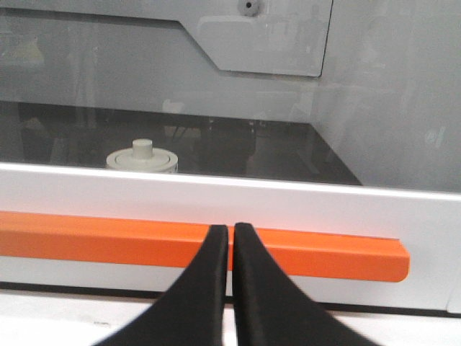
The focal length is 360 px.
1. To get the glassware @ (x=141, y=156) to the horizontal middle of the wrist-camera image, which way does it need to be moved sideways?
right
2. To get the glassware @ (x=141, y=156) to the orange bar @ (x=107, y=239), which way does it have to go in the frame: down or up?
down
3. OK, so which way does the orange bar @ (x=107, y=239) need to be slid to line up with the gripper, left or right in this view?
right
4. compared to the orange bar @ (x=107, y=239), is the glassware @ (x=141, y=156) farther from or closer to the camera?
farther
